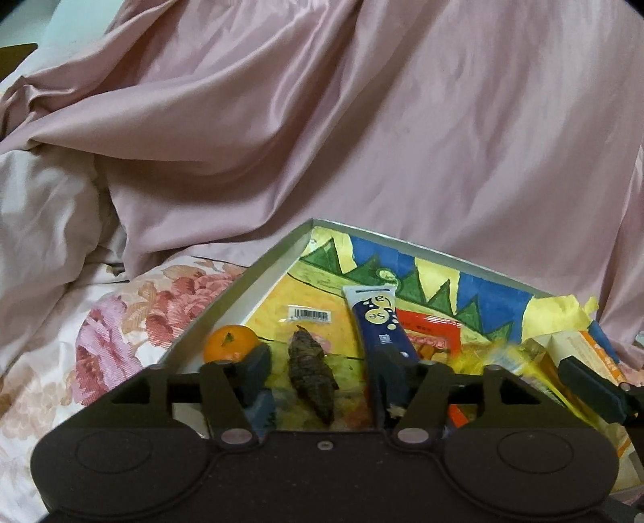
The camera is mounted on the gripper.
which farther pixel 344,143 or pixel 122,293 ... pixel 344,143
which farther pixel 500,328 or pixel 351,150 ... pixel 351,150
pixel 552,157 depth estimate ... 289 millimeters
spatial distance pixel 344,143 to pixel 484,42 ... 267 millimeters
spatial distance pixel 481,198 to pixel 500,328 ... 184 millimeters
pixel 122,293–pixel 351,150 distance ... 331 millimeters
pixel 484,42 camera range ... 282 millimeters
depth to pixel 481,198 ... 355 millimeters
